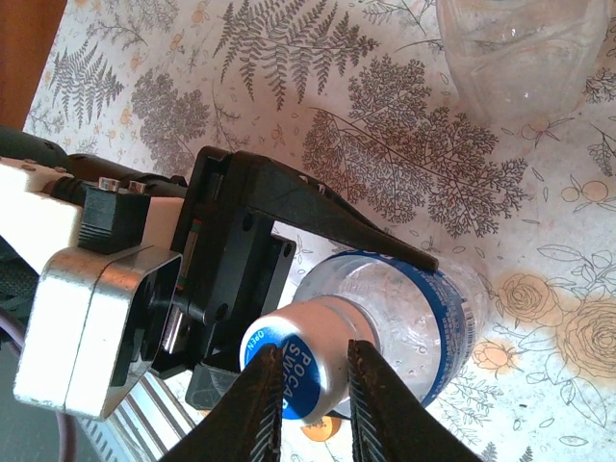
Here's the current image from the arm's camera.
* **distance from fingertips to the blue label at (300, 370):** 5 mm
